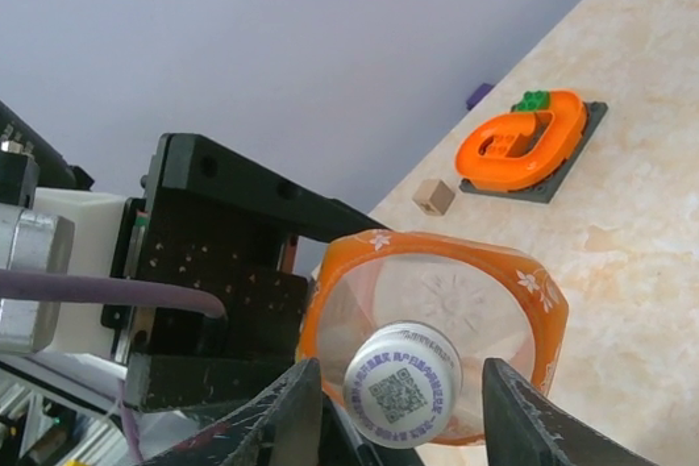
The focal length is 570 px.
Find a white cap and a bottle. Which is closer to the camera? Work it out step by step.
White cap: pixel (403, 378), depth ≈ 14.5 cm
Bottle: pixel (431, 304), depth ≈ 19.3 cm
Comparison: 14.5 < 19.3
Closer to the camera: white cap
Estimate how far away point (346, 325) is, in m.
0.195
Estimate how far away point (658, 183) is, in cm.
49.4
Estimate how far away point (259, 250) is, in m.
0.249
